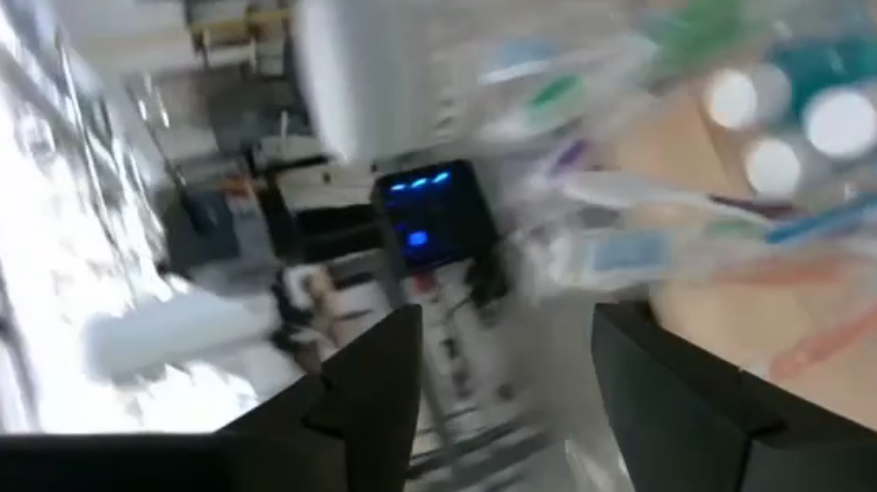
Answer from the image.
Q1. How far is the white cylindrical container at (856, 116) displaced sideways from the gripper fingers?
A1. Right: 117 mm.

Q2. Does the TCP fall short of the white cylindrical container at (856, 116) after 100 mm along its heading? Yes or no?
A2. No.

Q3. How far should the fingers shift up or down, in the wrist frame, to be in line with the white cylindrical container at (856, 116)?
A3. Up: 32 mm.

